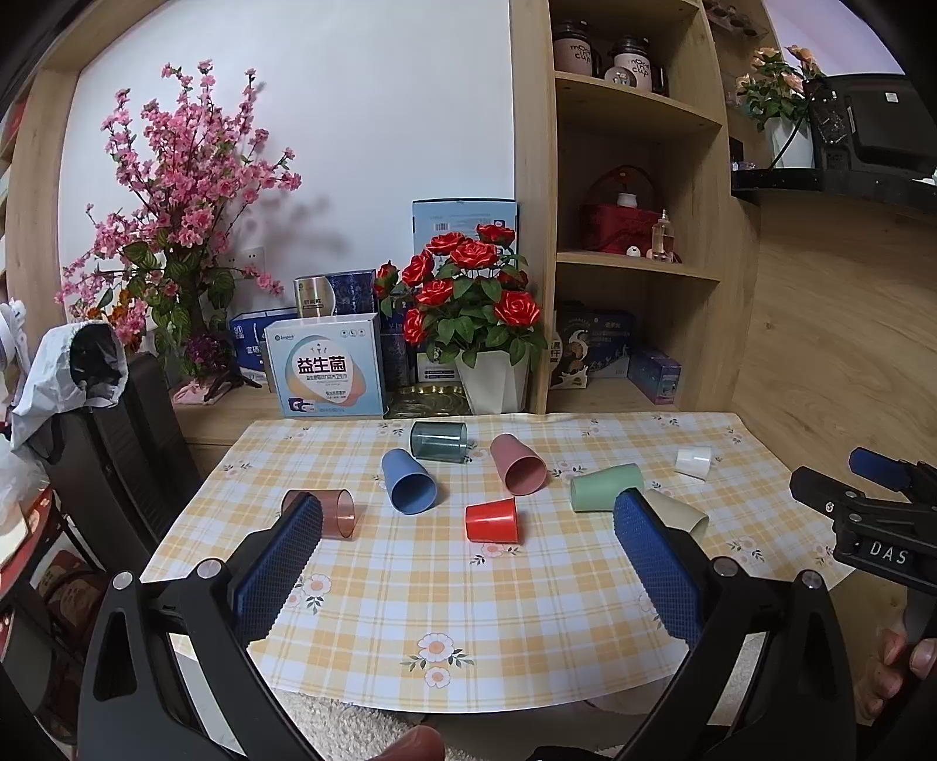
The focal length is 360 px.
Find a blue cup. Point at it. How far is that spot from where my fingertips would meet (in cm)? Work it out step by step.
Where the fingertips would meet: pixel (465, 483), depth ≈ 13.1 cm
Blue cup: pixel (411, 487), depth ≈ 55.3 cm
Ahead = object depth − fingertip depth = 55.3 − 13.1 = 42.2 cm
Right of the fingertips ≈ -8.6 cm
Down from the fingertips ≈ 12.0 cm
Distance = √(ahead² + right² + down²) = √(42.2² + (-8.6)² + 12.0²) = 44.7 cm
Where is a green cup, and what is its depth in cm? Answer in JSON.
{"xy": [593, 492], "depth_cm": 49.2}
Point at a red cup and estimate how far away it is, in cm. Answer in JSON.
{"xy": [492, 521], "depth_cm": 44.5}
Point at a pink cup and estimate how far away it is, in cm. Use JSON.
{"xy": [509, 450], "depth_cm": 57.4}
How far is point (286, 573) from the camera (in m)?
0.08
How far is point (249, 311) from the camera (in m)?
1.03
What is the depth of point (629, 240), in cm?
79.0
